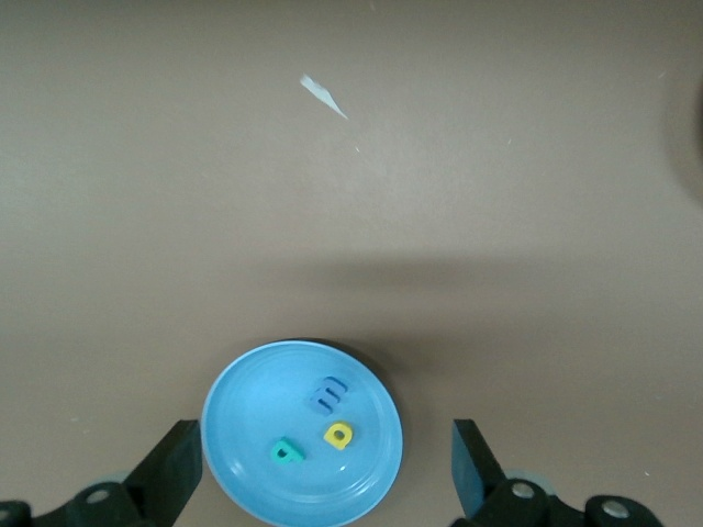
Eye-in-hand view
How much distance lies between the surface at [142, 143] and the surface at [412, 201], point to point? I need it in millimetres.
Just about 267 millimetres.
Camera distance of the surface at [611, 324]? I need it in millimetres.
396 millimetres.
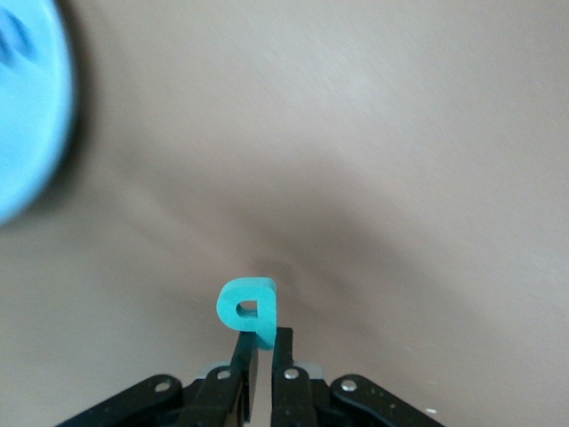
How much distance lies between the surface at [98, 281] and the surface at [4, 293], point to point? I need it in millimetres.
Just about 72 millimetres.
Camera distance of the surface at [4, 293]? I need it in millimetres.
244 millimetres.
